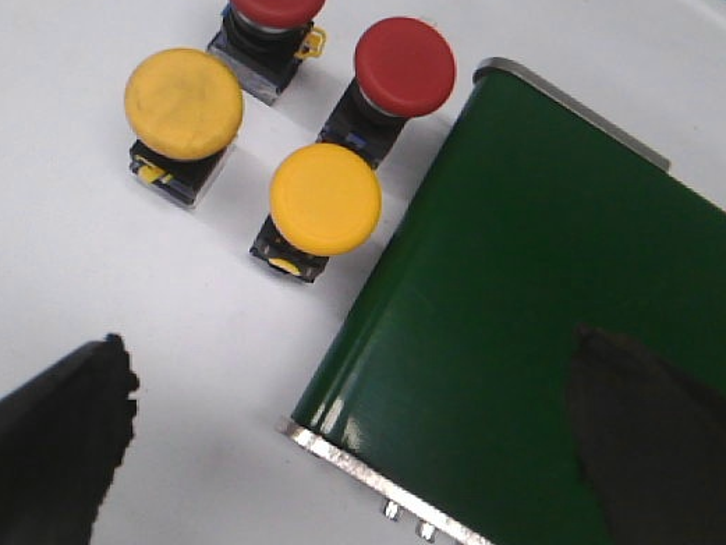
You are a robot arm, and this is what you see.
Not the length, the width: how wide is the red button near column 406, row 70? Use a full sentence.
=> The real-world width of the red button near column 406, row 70 is close to 3.7 cm.
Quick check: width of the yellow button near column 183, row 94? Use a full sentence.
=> Side to side, the width of the yellow button near column 183, row 94 is about 3.7 cm.
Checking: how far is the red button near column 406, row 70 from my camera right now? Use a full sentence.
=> The red button near column 406, row 70 is at a depth of 24.2 cm.
